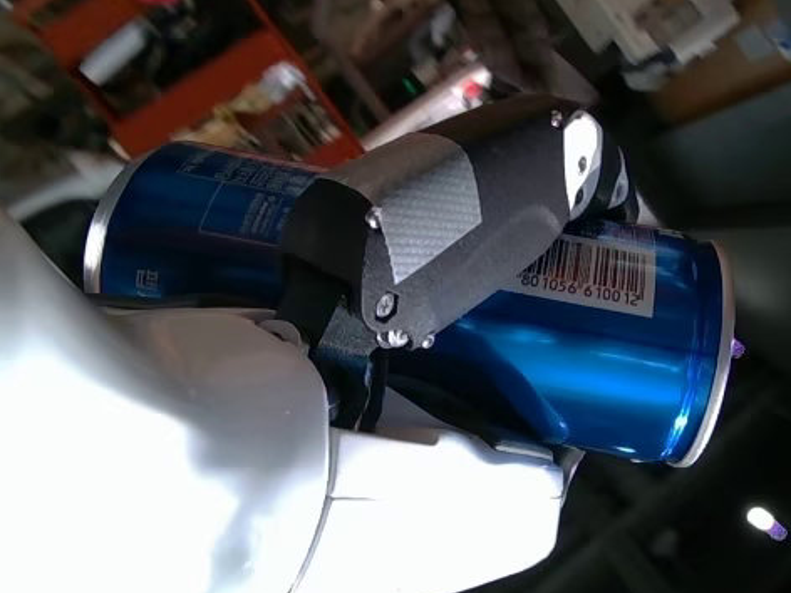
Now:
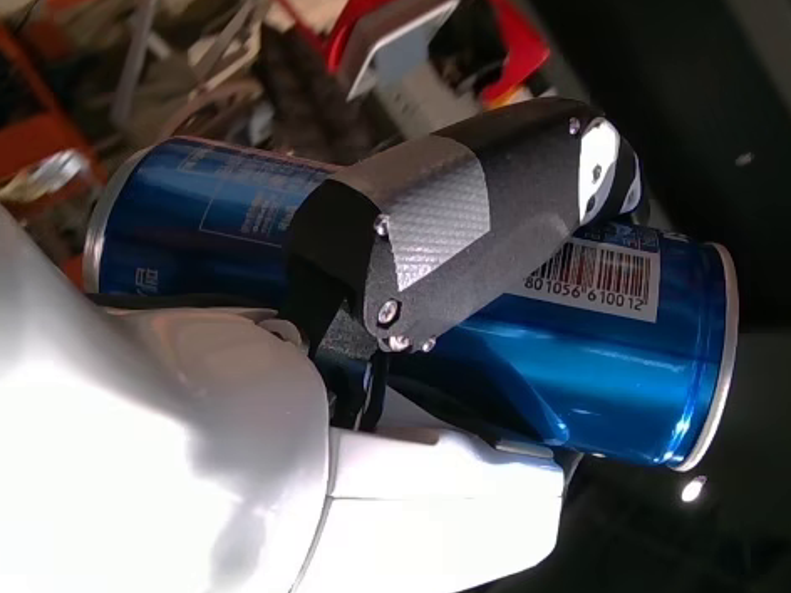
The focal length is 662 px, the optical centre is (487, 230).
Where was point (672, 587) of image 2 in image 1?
out of view
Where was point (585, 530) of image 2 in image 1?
[771, 423]
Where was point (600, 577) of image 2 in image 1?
[787, 469]
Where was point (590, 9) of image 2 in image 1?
out of view
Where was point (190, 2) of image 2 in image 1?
out of view
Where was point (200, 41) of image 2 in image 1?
out of view
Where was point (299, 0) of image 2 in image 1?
out of view
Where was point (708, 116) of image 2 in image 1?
out of view
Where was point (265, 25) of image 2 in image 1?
out of view
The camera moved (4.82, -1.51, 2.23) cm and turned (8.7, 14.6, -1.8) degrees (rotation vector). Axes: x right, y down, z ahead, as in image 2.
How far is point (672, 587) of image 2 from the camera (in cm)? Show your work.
Match in image 1: out of view, so can't triangulate
Depth by eye ~ 400.9 cm
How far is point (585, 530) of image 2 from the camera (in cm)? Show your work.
Match in image 1: (771, 423)
Lens distortion: small
With the camera's turn undone = (771, 423) rotated by (-8.7, -14.6, 1.8) degrees = (590, 526)
Parallax in x = 590 - 585 = 5 px, too small to triangulate
Depth by eye ~ 432.2 cm
